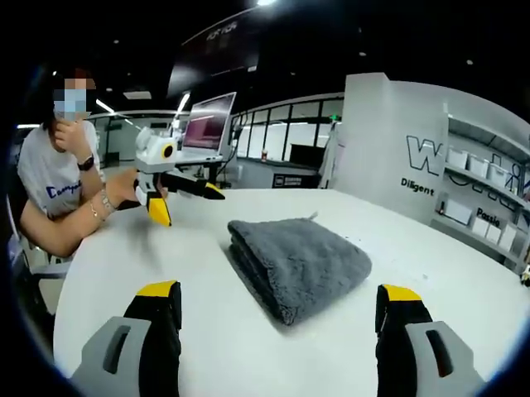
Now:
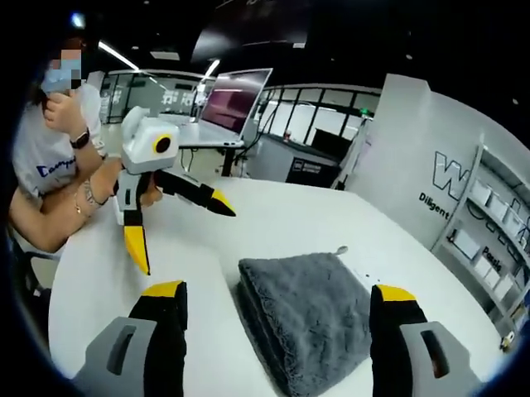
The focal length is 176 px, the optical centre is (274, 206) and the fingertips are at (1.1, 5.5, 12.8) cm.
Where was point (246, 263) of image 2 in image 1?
[235, 223]
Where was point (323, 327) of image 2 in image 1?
[299, 255]
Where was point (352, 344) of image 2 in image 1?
[330, 267]
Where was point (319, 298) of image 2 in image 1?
[294, 237]
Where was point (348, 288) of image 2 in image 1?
[319, 231]
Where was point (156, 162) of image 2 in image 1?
[164, 165]
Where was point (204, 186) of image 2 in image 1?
[200, 180]
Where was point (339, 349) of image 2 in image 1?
[318, 270]
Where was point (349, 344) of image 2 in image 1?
[327, 267]
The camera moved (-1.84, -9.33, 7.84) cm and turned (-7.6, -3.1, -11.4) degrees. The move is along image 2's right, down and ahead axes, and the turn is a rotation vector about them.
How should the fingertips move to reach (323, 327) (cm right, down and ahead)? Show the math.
In image 1: (299, 255)
Lens distortion: too large to triangulate
Estimated depth: about 15.6 cm
Right of the camera: about 5.4 cm
Down from the camera: about 13.6 cm
Offset = (right, down, depth) - fingertips = (5.4, 13.6, 15.6) - (1.1, 5.5, 12.8) = (4.3, 8.1, 2.8) cm
Between the fingers? no
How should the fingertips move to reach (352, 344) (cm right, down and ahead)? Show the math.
In image 1: (330, 267)
Lens distortion: too large to triangulate
Estimated depth: about 14.2 cm
Right of the camera: about 9.1 cm
Down from the camera: about 16.2 cm
Offset = (right, down, depth) - fingertips = (9.1, 16.2, 14.2) - (1.1, 5.5, 12.8) = (8.0, 10.7, 1.4) cm
Between the fingers? no
